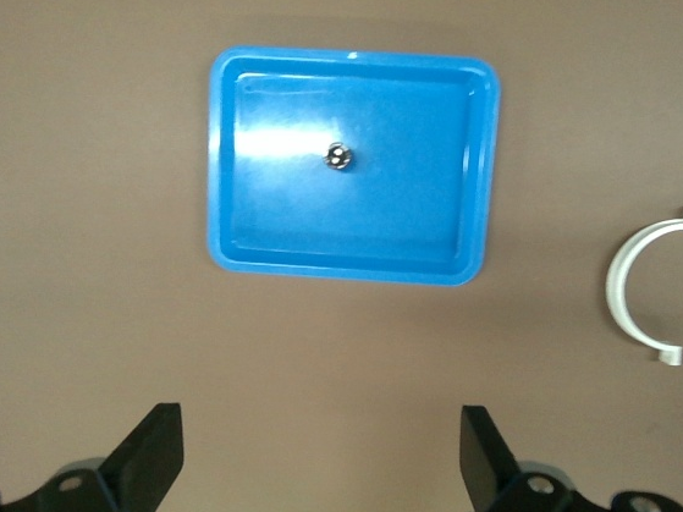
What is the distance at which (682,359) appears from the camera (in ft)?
1.965

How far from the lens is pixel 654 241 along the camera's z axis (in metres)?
0.577

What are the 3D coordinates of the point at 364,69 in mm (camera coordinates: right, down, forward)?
(27, -216, 545)

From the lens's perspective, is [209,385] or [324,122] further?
[209,385]

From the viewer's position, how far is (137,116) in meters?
0.589

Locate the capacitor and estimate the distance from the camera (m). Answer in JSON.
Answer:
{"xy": [337, 157], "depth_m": 0.532}

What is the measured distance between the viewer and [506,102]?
561 millimetres

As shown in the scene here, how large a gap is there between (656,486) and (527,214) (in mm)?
417

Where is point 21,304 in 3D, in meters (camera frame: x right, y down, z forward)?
(-0.428, 0.065, 0.637)

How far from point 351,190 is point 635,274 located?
374mm

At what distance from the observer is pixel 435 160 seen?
577 mm

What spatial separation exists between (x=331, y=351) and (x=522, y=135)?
0.361m

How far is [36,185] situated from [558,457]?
77.5 cm

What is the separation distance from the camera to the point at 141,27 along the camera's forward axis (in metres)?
0.571

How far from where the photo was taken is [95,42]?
0.577 meters

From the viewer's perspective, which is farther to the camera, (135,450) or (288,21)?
(288,21)

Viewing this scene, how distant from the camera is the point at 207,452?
65.7cm

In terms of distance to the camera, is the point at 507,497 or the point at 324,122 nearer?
the point at 507,497

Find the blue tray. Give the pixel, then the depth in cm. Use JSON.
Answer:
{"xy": [231, 218], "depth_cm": 59.8}
